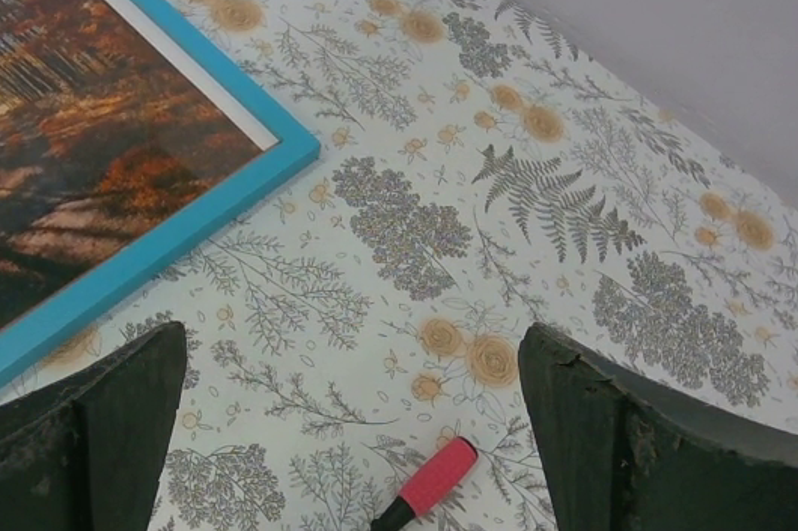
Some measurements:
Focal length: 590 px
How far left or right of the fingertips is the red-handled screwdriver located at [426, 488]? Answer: About 44 mm right.
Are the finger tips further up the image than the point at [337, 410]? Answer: Yes.
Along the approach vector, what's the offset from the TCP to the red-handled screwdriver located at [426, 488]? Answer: I'd say 41 mm.
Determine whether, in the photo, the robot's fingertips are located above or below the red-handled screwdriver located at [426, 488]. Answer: In the photo, the robot's fingertips are above the red-handled screwdriver located at [426, 488].
